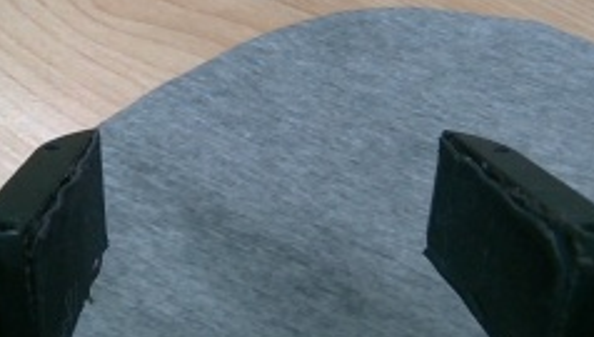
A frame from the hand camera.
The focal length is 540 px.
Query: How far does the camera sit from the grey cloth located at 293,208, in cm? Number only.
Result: 13.7
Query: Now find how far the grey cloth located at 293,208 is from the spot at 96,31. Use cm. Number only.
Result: 8.1
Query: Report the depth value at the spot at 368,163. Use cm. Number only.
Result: 14.6
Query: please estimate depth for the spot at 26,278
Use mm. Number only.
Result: 63
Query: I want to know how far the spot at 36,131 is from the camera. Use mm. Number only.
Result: 140
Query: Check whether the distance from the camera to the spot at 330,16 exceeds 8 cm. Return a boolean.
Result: True
